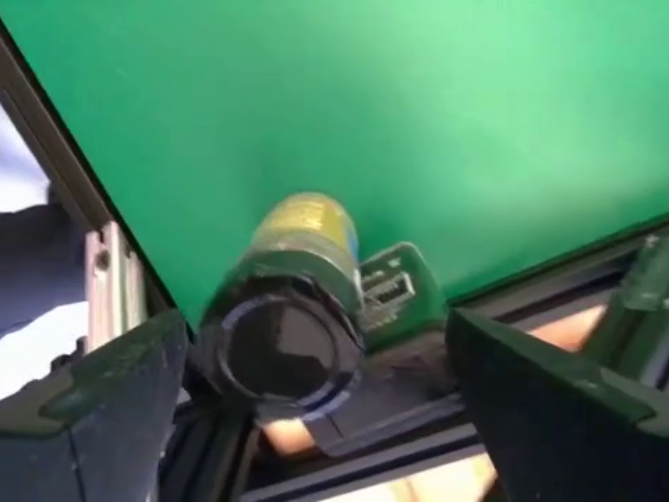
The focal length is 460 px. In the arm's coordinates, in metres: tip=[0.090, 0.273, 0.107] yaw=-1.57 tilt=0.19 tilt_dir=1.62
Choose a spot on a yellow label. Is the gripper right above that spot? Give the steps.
Yellow label: at (314, 218)
Where the gripper would land: (330, 306)
Offset right in the picture ≈ -0.012 m
Offset up in the picture ≈ 0.008 m
Picture right, in the arm's axes = (cos(yaw), sin(yaw)) = (cos(-1.57), sin(-1.57)) = (0.001, -1.000)
Picture up, in the arm's axes = (-sin(yaw), cos(yaw)) = (1.000, 0.001)
Move = offset right × picture right + offset up × picture up = -0.012 × (0.001, -1.000) + 0.008 × (1.000, 0.001) = (0.008, 0.012) m
Target = tip + move = (0.090, 0.273) + (0.008, 0.012) = (0.098, 0.285) m
Distance to move = √(0.008² + 0.012²) = 0.014 m
Lined up (within 0.02 m)? 0.014 < 0.02, so yes
